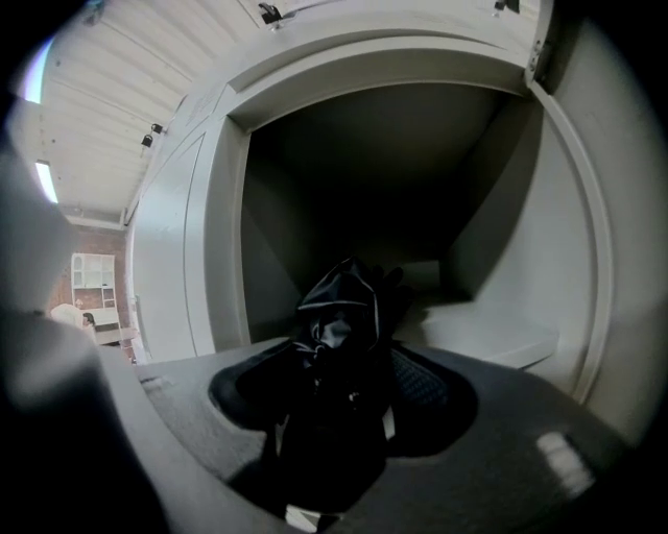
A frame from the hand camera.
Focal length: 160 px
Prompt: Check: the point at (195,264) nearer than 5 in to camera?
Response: yes

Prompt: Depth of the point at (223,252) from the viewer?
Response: 3.7 in

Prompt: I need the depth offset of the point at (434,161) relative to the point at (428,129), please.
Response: 2.5 in

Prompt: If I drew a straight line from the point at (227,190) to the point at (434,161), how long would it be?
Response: 11.6 in

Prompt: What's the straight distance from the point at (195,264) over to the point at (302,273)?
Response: 6.9 in

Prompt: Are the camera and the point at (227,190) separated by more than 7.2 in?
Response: no

